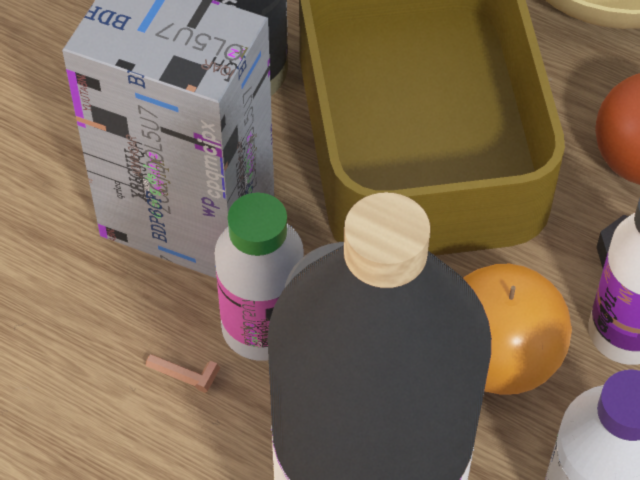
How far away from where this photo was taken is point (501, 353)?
0.831m

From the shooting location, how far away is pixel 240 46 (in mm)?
793

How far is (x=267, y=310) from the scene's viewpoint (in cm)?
84.4

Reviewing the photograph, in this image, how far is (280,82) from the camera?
3.250 ft

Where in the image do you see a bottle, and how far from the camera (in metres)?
(377, 357), 0.589 metres

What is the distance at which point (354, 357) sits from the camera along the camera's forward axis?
59.1cm

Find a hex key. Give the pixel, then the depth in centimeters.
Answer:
[185, 373], 87.7 centimeters

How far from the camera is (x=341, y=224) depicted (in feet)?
2.988

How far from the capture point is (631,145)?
2.985 feet

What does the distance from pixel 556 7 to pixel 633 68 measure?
0.062 m

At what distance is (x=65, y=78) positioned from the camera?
99.7 centimetres

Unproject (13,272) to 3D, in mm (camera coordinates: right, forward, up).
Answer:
(-175, 920, -19)

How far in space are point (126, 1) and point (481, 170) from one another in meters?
0.256

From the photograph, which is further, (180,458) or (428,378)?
(180,458)

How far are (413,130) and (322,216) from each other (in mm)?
82

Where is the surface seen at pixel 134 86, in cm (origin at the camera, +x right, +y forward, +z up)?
(-9.1, 79.2, 7.6)

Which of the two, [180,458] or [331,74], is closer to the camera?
[180,458]

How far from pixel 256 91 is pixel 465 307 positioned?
10.06 inches
